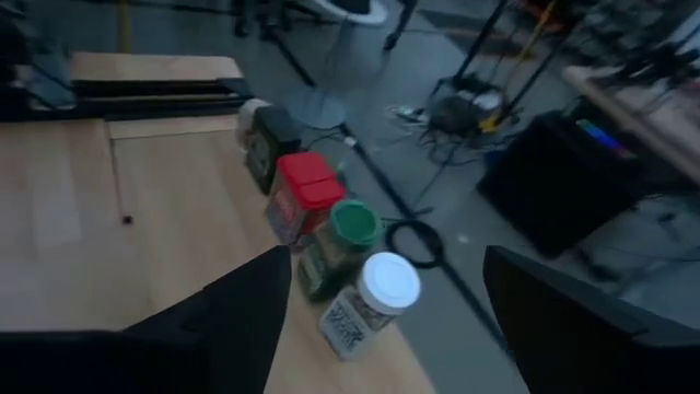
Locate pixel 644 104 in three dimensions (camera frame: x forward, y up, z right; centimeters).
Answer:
(196.1, 52.3, 161.7)

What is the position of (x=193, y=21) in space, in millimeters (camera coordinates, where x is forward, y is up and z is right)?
(2321, 1165, -1060)

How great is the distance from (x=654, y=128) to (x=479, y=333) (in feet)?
4.554

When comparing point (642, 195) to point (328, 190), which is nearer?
point (328, 190)

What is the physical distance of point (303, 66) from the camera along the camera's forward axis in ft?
7.951

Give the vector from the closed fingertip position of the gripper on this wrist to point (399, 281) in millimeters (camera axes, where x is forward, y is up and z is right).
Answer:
(151, -42, 23)

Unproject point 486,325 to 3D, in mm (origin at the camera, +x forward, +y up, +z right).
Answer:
(1558, -558, 580)

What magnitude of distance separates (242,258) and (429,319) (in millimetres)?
1280

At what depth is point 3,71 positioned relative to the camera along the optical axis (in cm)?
48.3

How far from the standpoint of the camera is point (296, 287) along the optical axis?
0.345 metres

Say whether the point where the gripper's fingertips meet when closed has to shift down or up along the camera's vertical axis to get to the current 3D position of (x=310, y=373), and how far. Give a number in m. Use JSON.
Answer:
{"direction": "down", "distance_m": 0.129}

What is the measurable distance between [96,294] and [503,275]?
18.80 inches

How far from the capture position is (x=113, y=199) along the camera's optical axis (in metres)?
0.497

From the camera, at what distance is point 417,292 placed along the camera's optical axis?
0.852ft

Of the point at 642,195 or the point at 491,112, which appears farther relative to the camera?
the point at 491,112

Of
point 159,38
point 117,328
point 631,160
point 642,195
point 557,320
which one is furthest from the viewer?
point 159,38

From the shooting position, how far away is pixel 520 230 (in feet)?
6.825

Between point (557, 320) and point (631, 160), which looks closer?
point (557, 320)

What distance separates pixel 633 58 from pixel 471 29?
7.439 ft

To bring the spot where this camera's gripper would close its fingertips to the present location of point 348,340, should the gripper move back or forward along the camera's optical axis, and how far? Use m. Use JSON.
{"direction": "forward", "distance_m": 0.185}

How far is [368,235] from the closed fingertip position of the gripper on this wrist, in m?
0.170

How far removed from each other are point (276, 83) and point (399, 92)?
36.92 inches

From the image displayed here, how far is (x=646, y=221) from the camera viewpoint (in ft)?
8.877

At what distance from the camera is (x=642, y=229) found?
2618 mm

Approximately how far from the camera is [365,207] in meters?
0.297

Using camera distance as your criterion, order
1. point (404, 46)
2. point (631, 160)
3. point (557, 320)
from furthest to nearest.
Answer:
point (404, 46) → point (631, 160) → point (557, 320)

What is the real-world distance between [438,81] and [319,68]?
3.358 feet
